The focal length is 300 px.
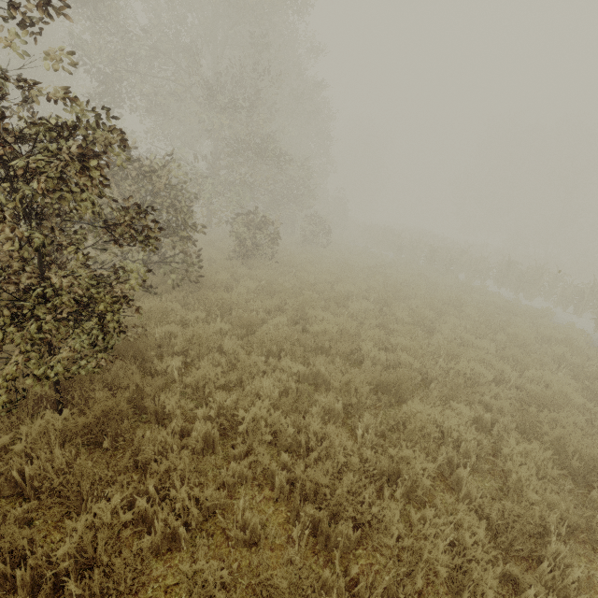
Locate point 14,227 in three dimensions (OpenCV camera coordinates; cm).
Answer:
(-202, -51, 212)

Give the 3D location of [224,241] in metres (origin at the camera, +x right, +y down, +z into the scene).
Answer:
(-3.85, -2.98, 15.50)

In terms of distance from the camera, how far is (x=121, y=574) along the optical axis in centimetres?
237

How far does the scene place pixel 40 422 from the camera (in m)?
3.15

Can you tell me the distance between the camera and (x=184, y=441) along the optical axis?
11.9 ft

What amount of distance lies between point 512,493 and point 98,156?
6.27 metres

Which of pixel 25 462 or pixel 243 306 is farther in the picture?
pixel 243 306

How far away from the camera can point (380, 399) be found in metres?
5.31

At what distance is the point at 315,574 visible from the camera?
2750mm

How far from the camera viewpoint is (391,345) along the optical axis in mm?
7078

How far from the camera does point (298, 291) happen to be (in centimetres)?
991

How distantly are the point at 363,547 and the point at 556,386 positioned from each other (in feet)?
16.6

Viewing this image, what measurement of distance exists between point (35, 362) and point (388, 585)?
382cm

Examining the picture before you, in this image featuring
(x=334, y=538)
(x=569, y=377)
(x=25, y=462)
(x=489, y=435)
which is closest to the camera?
(x=334, y=538)

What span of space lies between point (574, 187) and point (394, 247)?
2199 cm

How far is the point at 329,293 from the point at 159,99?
12.1m

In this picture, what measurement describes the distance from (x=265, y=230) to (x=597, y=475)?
11148 millimetres

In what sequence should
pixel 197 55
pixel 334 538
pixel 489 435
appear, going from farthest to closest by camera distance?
1. pixel 197 55
2. pixel 489 435
3. pixel 334 538

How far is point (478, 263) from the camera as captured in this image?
17.2 meters

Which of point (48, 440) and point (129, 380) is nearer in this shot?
point (48, 440)

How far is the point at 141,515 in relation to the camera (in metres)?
2.84

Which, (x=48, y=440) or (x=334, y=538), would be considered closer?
(x=334, y=538)
